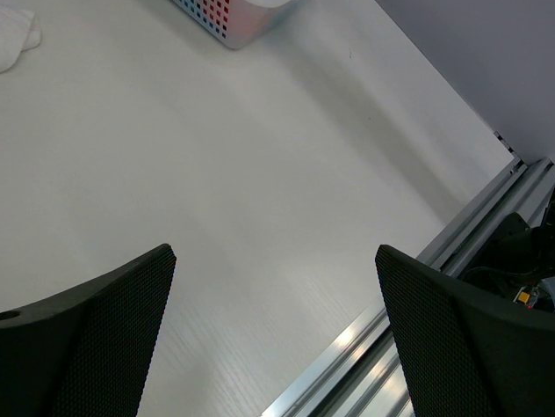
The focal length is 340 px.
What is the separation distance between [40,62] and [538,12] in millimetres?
724

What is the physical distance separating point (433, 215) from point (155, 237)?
0.354m

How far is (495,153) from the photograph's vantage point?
58.2cm

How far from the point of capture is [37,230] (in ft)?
0.930

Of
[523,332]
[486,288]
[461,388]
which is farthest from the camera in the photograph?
[486,288]

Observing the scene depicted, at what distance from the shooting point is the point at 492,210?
51.8cm

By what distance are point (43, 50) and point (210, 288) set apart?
30.4 cm

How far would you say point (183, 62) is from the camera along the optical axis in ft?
1.373

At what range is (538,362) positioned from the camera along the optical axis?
57 mm

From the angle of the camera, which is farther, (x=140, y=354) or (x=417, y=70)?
(x=417, y=70)

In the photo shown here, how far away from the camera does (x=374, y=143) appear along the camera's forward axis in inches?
18.88

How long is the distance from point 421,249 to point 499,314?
0.379 meters

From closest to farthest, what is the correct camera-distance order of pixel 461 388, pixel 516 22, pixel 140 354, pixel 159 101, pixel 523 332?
pixel 523 332 → pixel 461 388 → pixel 140 354 → pixel 159 101 → pixel 516 22

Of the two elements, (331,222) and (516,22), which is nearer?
(331,222)

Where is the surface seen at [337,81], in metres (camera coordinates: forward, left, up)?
(0.510, -0.090, 0.190)

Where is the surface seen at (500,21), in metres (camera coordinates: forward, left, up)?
(0.598, -0.394, 0.330)

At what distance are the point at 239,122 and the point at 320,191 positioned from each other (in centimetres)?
12.6

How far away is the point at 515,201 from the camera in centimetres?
54.4

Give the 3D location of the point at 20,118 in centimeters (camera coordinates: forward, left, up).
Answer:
(31.9, 24.0, 8.4)

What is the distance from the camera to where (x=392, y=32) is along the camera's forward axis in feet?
2.061

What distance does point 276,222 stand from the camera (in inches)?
14.53

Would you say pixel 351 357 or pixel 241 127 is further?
pixel 241 127

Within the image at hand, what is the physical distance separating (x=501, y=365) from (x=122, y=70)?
426 millimetres
